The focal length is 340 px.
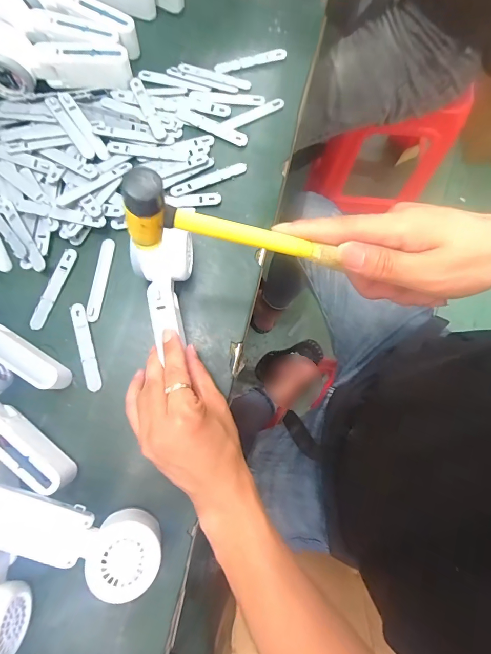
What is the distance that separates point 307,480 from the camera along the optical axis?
18.00 inches

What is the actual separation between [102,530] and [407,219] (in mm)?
333

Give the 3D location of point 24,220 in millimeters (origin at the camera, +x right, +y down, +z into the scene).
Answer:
(-241, -117, 369)

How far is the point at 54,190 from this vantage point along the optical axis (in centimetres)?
37.9

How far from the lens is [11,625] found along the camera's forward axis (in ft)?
0.93

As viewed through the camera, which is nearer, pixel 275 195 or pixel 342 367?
pixel 275 195

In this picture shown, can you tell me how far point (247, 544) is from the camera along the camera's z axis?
264 millimetres

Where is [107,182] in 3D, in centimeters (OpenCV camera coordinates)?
(-15.6, -16.5, 38.4)

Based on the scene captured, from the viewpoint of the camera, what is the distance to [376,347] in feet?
1.64

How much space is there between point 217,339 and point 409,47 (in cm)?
68.6

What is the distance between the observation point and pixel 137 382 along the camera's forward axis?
32.7 cm

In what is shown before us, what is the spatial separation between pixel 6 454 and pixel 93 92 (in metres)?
0.42

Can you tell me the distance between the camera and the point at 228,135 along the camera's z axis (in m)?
0.41

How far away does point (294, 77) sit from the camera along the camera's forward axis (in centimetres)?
44.2

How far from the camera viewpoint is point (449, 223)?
22.0 centimetres

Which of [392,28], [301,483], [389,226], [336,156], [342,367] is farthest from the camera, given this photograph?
[336,156]

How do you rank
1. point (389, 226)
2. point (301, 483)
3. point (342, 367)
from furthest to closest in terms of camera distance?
point (342, 367) → point (301, 483) → point (389, 226)

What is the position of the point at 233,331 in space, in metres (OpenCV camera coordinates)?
(-0.013, 0.005, 0.367)

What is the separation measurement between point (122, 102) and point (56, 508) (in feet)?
1.46

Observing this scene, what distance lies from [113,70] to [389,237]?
39.3 cm

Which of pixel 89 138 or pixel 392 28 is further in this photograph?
pixel 392 28

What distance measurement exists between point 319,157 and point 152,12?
2.338ft
